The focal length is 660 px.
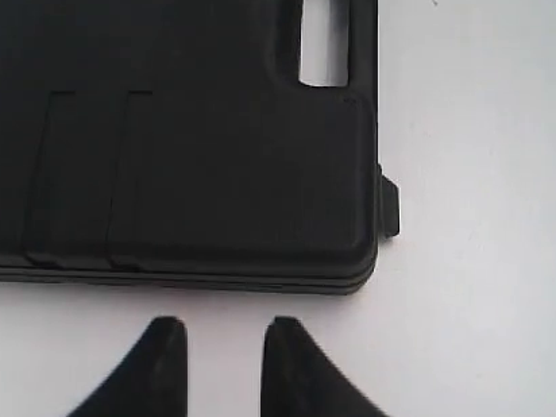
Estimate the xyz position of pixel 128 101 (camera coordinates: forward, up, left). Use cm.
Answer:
(30.9, 5.0, 7.0)

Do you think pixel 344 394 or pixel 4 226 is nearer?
pixel 344 394

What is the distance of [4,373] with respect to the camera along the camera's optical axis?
0.319 metres

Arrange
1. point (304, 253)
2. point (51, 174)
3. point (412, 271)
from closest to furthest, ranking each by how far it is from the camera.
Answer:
point (304, 253) → point (51, 174) → point (412, 271)

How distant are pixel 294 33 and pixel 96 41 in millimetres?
98

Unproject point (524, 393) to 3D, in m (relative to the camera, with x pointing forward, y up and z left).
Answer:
(0.303, -0.081, -0.106)

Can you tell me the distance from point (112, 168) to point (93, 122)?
0.027m

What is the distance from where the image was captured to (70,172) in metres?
0.297

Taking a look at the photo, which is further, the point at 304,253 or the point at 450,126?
the point at 450,126

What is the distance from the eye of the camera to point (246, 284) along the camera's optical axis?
0.308m

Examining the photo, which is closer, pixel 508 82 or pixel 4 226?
pixel 4 226

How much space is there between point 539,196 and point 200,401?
18.9 cm

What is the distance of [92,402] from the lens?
0.273ft

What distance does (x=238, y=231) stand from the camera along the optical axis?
28.0 cm

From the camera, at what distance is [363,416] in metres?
0.084

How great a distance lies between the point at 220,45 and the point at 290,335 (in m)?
0.230

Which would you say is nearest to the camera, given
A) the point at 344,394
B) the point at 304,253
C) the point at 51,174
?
the point at 344,394

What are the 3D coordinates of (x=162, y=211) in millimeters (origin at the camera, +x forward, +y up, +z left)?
(286, -1, 50)

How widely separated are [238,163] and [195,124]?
29mm

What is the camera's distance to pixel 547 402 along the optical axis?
30.1 cm

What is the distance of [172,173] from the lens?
11.52 inches

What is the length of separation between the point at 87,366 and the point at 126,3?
0.181 m

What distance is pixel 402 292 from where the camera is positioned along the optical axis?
322 millimetres
